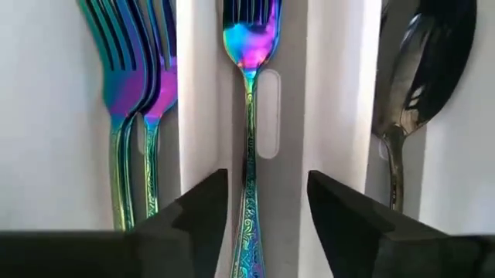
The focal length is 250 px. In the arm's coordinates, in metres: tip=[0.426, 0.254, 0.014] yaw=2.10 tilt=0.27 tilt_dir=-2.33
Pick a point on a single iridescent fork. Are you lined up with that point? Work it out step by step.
Single iridescent fork: at (249, 116)
Where the gripper would land: (271, 175)
Offset right in the image ≈ -0.010 m
Offset up in the image ≈ 0.028 m
Image right, in the arm's axes = (cos(yaw), sin(yaw)) = (cos(2.10), sin(2.10)) = (-0.505, 0.863)
Image up, in the arm's axes = (-sin(yaw), cos(yaw)) = (-0.863, -0.505)
Move = offset right * image right + offset up * image up = -0.010 * (-0.505, 0.863) + 0.028 * (-0.863, -0.505) = (-0.019, -0.023) m
Goal = tip + move = (0.426, 0.254) + (-0.019, -0.023) = (0.407, 0.231) m
Distance to move = sqrt((-0.019)^2 + (-0.023)^2) = 0.030 m
Lined up (within 0.02 m)? 0.030 >= 0.02, so no
